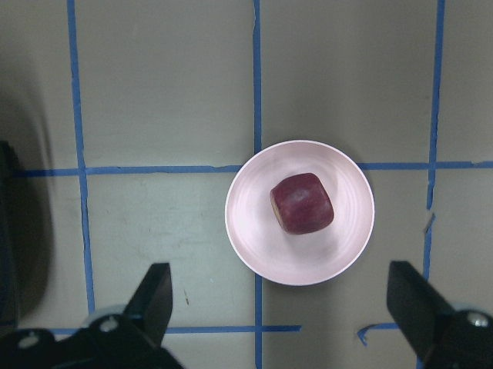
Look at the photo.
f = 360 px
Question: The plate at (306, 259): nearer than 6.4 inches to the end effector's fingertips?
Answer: No.

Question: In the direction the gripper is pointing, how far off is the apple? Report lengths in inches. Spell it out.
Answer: Ten inches.

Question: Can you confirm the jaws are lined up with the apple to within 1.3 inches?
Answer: No.

